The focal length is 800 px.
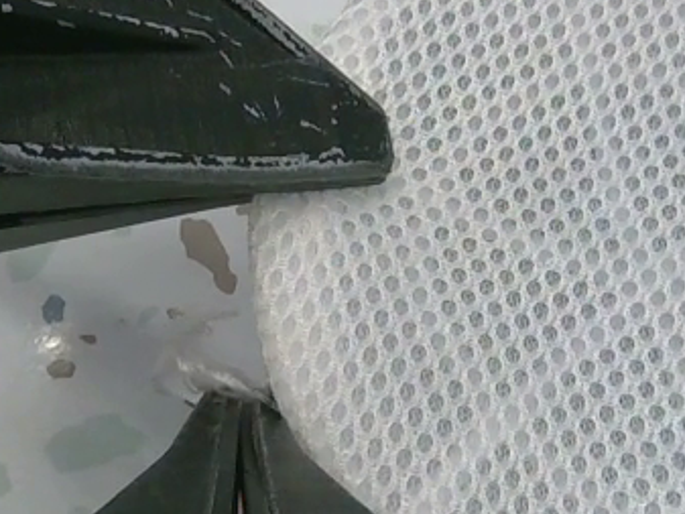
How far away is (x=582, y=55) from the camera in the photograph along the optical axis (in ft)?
0.49

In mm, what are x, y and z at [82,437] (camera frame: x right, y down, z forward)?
(-75, 52, 223)

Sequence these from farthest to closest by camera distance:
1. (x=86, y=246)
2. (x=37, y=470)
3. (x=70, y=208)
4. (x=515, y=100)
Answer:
1. (x=86, y=246)
2. (x=37, y=470)
3. (x=515, y=100)
4. (x=70, y=208)

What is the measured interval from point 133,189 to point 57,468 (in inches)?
5.25

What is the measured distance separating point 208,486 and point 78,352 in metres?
0.15

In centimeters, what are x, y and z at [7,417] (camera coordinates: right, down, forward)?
(-9.9, 4.7, 22.4)

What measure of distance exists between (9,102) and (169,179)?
0.02 m

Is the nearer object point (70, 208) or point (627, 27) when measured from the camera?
point (70, 208)

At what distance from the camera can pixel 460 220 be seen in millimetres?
138

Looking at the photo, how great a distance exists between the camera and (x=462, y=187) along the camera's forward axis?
0.14m

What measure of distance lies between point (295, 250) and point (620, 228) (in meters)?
0.05

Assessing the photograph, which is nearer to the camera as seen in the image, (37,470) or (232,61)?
(232,61)

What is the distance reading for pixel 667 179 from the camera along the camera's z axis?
14.4cm

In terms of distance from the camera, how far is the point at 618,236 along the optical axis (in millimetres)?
140

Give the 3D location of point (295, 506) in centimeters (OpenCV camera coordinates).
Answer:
(-0.5, 2.8, 8.9)

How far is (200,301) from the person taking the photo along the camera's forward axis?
24.7 centimetres

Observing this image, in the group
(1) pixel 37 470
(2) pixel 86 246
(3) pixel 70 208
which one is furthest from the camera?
(2) pixel 86 246

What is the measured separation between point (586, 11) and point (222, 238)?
13.9cm

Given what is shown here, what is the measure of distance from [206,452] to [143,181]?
0.04 m

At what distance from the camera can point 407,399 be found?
0.13 m

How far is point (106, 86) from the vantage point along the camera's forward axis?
11.4cm

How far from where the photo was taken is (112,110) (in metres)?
0.11

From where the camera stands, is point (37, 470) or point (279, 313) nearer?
point (279, 313)
